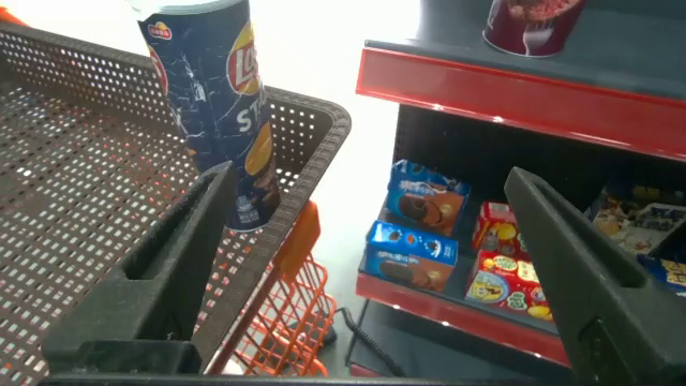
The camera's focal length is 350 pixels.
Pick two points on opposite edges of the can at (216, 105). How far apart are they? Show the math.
True size ≈ 5.8 cm
Edges: (175, 120), (262, 89)
Size in the image = √((262 − 175)² + (120 − 89)²) = 92 px
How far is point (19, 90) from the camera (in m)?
0.428
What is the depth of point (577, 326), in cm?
8.9
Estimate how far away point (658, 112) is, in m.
0.227
